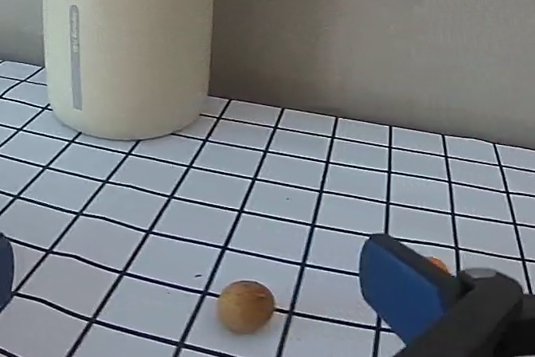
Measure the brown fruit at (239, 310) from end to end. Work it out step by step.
Real span ≈ 2.7 cm
Edges: (224, 326), (264, 286)
Apparent span = √((264 - 224)² + (326 - 286)²) = 57 px
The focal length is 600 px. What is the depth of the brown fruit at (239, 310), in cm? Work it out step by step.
Depth = focal length × real span / apparent span = 600 × 2.7 / 57 = 28.4 cm
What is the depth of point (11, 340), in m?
0.268
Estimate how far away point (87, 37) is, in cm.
41.4
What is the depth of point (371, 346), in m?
0.272
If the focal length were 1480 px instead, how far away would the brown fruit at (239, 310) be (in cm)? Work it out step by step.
Depth = focal length × real span / apparent span = 1480 × 2.7 / 57 = 70.1 cm
